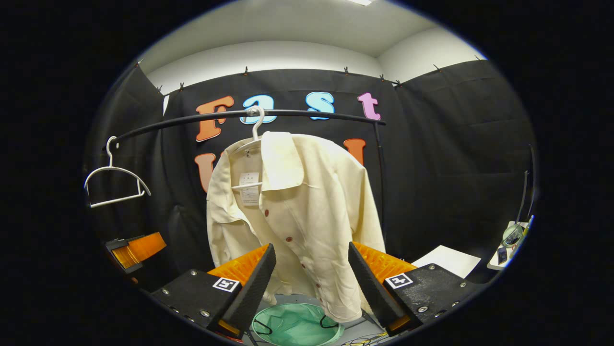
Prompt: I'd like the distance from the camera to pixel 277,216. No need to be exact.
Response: 0.29 m

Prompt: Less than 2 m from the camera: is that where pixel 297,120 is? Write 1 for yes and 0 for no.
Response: 1

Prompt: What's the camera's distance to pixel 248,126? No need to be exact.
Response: 0.89 m

